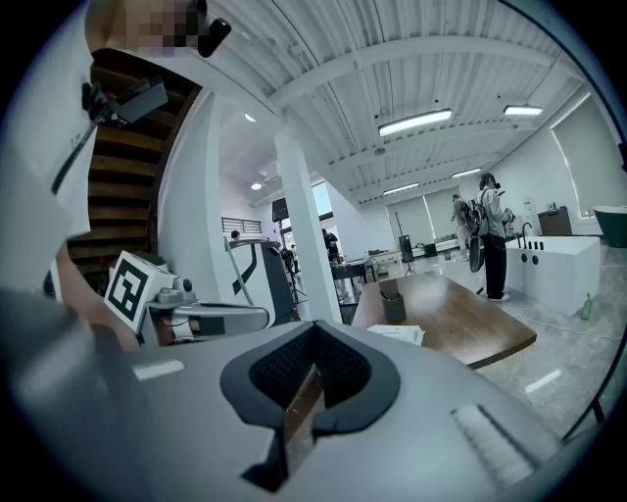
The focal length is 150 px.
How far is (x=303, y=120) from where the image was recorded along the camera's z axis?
1.723 m

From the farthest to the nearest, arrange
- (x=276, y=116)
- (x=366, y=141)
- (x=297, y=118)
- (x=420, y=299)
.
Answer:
(x=366, y=141), (x=297, y=118), (x=276, y=116), (x=420, y=299)

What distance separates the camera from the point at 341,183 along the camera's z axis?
3810mm

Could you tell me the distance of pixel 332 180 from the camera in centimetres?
331.4

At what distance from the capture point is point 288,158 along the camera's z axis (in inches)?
57.79

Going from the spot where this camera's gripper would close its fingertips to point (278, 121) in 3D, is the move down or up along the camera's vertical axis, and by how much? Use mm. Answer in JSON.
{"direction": "up", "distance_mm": 1546}

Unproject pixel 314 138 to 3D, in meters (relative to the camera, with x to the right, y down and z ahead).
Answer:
(-0.012, -1.867, 2.151)

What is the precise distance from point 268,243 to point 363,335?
4.800 ft

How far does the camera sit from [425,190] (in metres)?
4.090

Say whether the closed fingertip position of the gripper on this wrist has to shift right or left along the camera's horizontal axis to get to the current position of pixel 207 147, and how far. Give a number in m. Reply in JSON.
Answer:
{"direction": "left", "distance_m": 0.732}

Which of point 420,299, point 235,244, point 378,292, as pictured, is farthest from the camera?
point 235,244

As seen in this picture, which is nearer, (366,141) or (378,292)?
(378,292)

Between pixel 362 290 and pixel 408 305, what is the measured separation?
459 millimetres

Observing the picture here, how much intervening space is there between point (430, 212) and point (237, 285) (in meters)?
5.728

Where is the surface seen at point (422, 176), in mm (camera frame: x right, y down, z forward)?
(3398, -2299, 3808)

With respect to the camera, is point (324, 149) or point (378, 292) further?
point (324, 149)

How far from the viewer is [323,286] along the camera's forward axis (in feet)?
4.499

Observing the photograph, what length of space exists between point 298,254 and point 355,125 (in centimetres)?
225.2

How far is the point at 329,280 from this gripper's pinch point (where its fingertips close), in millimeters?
1379

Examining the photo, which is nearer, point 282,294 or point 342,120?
point 282,294

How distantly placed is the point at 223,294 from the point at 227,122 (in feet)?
8.491

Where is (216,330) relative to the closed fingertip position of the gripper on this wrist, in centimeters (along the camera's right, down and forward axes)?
(-9.4, 3.0, 1.6)

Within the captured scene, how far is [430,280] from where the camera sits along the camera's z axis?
83.9cm

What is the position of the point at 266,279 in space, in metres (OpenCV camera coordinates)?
(-0.455, 0.286, 1.326)

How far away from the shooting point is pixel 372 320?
59.9 cm

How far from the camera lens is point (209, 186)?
757 mm

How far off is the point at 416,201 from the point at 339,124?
158.31 inches
